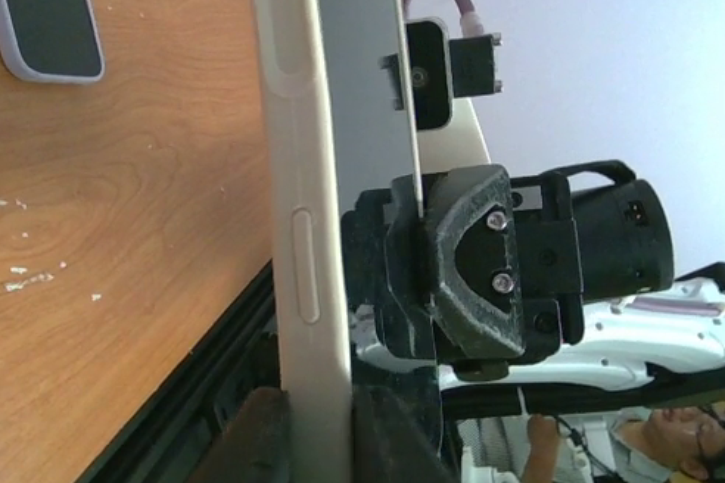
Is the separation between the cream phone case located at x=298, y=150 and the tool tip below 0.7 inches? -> No.
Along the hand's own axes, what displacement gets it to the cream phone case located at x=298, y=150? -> 0.1 inches left, then 1.7 inches up, then 0.4 inches forward.
